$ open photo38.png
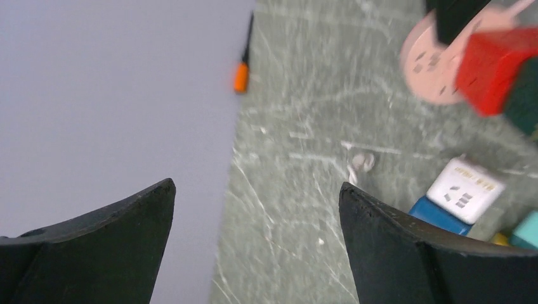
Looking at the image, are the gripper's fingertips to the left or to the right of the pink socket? left
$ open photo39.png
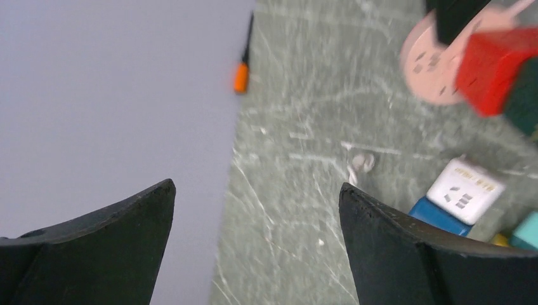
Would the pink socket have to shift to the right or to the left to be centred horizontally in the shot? left
